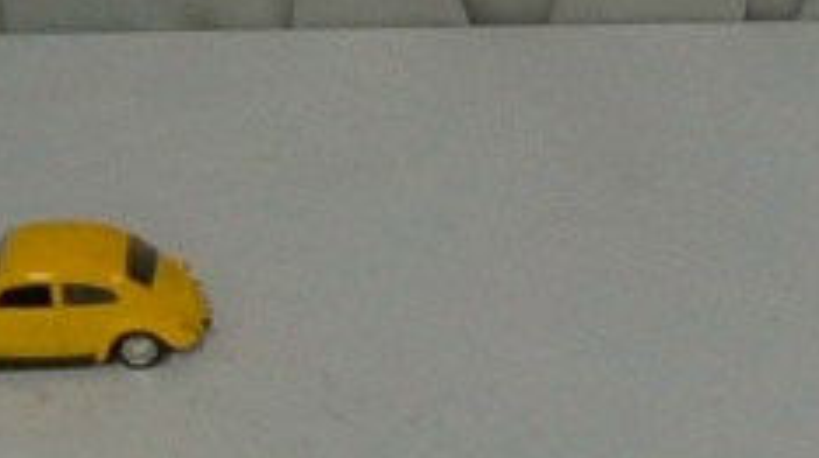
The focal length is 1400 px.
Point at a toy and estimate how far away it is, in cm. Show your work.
Position in the image: (68, 291)
Endpoints: (43, 225), (50, 361)
Apparent size = √((50 - 43)² + (361 - 225)²) = 136 px
True size ≈ 4.4 cm
Distance from the camera = focal length · true size / apparent size = 1400 · 4.4 / 136 = 45.3 cm
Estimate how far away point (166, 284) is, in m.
0.449
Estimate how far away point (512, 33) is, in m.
0.680
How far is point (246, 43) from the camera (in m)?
0.701
